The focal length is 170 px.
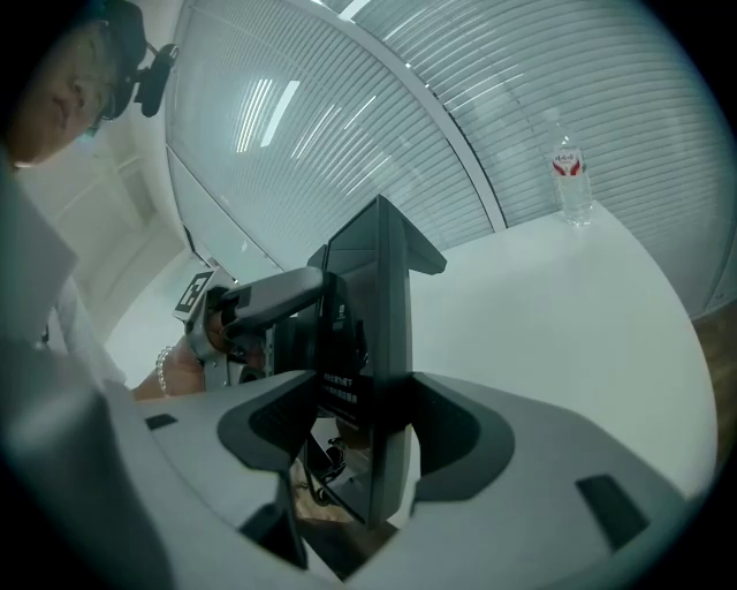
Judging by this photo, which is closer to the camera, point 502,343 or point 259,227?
point 502,343

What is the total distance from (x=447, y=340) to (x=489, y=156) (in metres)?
0.445

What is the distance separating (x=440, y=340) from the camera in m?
0.326

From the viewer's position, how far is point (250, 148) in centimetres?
50.8

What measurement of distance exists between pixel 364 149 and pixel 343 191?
16.3 cm

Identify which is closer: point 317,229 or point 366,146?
point 366,146

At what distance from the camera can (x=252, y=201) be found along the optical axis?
73.3 cm

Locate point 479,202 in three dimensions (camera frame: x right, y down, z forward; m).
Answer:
(0.304, -0.247, 0.401)

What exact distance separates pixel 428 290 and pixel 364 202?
363 mm

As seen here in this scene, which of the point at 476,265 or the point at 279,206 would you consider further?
the point at 279,206

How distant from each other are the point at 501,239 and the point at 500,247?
1.28 inches

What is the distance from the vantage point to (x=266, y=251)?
1020 mm

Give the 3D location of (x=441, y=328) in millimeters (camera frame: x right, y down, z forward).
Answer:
(151, 77, 343)

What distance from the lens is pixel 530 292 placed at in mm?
250

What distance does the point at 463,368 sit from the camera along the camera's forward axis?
25.8cm

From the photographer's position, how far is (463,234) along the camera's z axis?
48.9 centimetres

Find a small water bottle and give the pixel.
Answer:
[568, 173]

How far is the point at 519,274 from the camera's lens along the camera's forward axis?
285 millimetres
